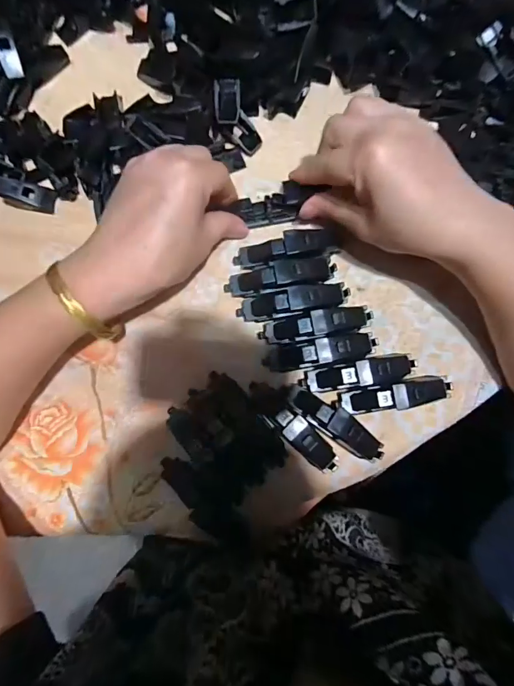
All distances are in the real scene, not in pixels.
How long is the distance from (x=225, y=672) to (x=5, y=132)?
403 millimetres

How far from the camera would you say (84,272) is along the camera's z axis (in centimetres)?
21.4

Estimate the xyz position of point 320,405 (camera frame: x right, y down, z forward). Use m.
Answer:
(0.044, 0.044, 0.263)

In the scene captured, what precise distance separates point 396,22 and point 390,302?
0.690ft

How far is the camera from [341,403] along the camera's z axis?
0.887 feet

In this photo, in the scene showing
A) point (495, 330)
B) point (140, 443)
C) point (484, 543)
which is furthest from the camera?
point (484, 543)

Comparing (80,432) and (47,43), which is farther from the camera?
(47,43)

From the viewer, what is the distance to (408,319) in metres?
0.285

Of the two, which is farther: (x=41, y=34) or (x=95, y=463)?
(x=41, y=34)

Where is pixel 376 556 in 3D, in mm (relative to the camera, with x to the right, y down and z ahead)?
(114, 202, 356)

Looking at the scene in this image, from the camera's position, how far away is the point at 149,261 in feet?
0.708

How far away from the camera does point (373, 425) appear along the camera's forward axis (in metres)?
0.274

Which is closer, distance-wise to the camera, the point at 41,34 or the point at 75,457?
the point at 75,457

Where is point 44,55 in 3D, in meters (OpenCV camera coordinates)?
(-0.177, -0.240, 0.313)

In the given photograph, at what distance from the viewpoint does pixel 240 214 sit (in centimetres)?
28.4

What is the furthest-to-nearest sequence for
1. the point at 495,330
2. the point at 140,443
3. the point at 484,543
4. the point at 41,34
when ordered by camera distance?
the point at 484,543, the point at 41,34, the point at 140,443, the point at 495,330

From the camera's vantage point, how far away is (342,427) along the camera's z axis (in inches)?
10.09

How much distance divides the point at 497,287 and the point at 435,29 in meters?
0.207

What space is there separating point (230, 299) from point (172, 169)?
0.102m

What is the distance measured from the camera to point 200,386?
0.281m

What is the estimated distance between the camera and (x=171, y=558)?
11.83 inches

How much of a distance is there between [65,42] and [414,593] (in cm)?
54.2

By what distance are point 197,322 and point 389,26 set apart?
26.6 cm
